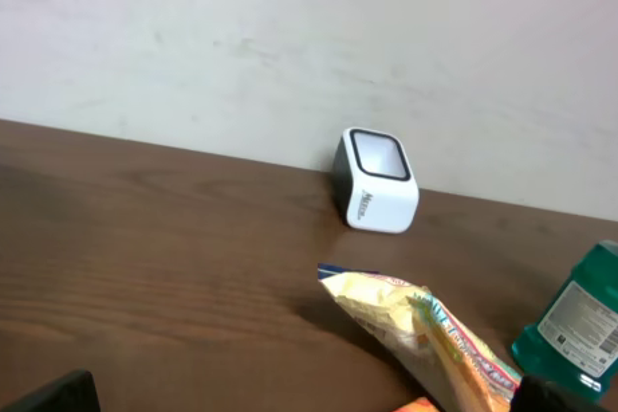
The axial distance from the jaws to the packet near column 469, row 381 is 0.134m.
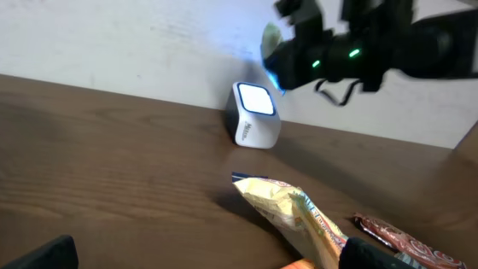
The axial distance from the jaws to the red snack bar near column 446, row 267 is 0.187m.
